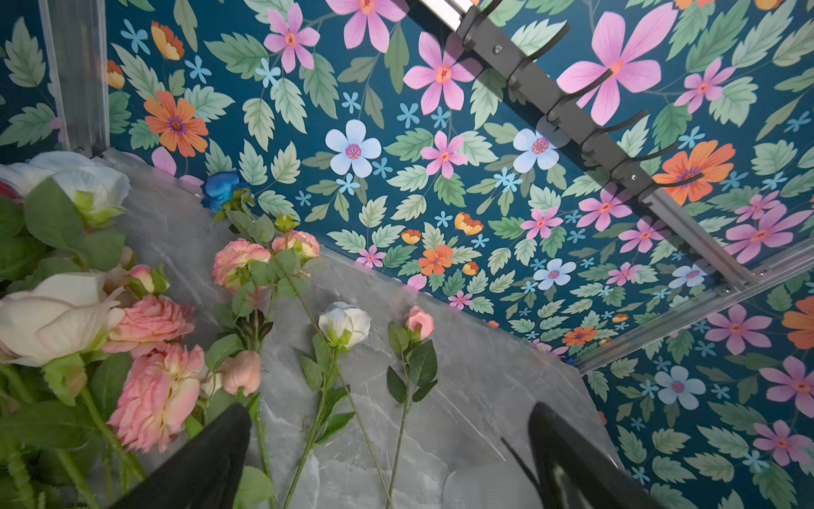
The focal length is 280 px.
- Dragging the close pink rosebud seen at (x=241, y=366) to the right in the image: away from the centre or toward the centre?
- Toward the centre
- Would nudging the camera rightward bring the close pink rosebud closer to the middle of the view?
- No
